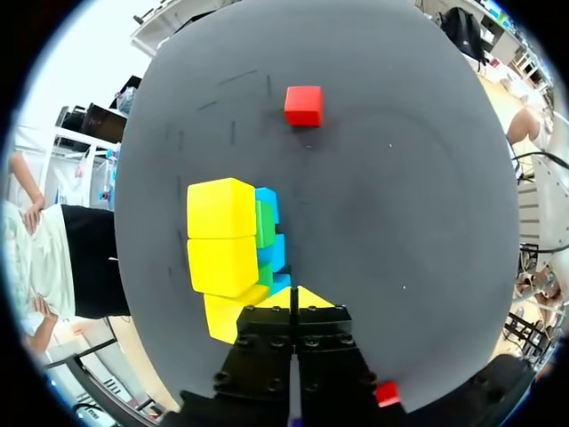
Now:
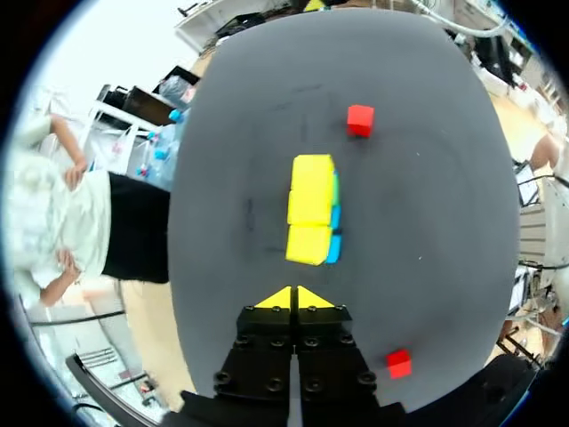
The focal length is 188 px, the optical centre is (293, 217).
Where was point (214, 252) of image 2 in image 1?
[161, 286]
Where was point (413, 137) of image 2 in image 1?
[380, 117]
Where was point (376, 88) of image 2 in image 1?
[326, 63]
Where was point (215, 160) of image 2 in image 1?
[147, 180]
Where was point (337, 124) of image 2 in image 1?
[276, 114]
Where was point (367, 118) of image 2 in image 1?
[313, 101]
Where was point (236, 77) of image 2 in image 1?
[169, 80]
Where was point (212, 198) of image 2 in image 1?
[148, 226]
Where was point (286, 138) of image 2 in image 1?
[215, 141]
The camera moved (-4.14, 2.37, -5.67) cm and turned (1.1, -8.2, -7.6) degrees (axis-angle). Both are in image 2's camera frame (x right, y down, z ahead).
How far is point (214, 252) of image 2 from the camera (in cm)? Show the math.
Same point in image 1: (161, 286)
Lens distortion: too large to triangulate
Depth ≈ 29.5 cm
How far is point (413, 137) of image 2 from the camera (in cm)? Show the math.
Same point in image 1: (380, 117)
Lens distortion: too large to triangulate
Depth ≈ 20.6 cm
